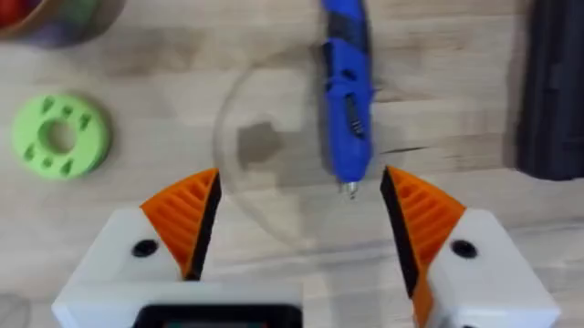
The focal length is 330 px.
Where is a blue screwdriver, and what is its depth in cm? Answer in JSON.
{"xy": [348, 46], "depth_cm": 34.2}
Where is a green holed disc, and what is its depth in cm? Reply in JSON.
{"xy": [53, 108], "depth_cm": 34.1}
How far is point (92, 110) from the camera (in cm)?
34.6
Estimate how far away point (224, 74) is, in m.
0.371
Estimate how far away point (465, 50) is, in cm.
39.2
